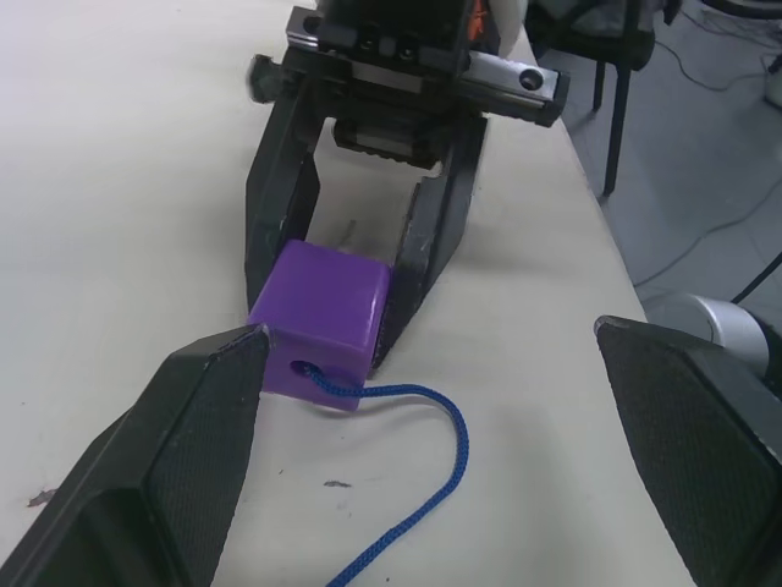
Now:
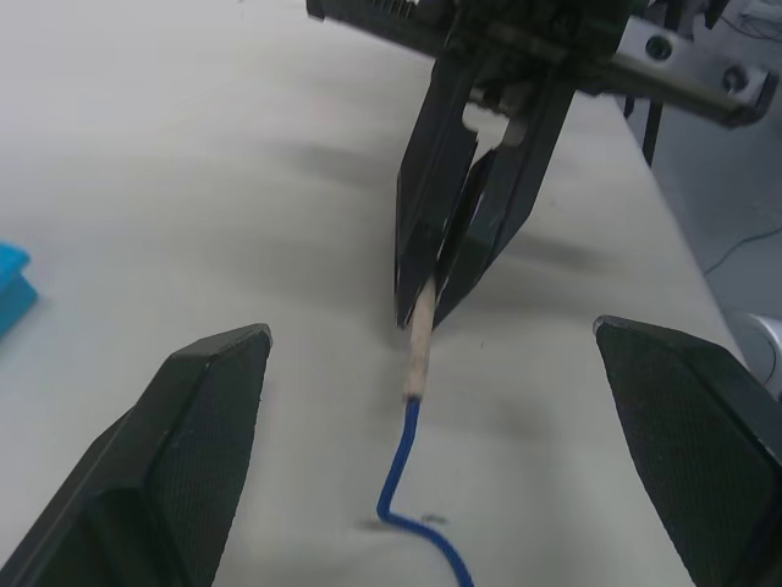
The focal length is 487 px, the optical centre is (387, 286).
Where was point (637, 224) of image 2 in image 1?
[558, 205]
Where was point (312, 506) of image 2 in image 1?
hidden
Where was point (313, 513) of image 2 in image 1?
hidden
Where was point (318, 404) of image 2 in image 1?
hidden
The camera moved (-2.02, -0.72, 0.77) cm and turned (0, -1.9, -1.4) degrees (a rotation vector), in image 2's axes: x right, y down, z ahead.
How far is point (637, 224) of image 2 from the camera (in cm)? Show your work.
Match in image 1: (558, 205)
Lens distortion: small
Corrected for the turn = (558, 205) rotated by (0, 1.9, 1.4) degrees = (578, 208)
Shift in x = 578 - 637 = -59 px
Pixels from centre = 578 - 387 = 191 px
Depth = (focal length · move right - pixels from centre · move ahead) / shift = (487 · (-2.02) - 191 · 0.77) / (-59) = (-983.74 - 147.07) / (-59) = -1130.81 / (-59) = 19.2 cm
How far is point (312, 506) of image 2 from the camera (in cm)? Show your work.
Match in image 1: hidden, so can't triangulate
Estimated depth ≈ 10.7 cm
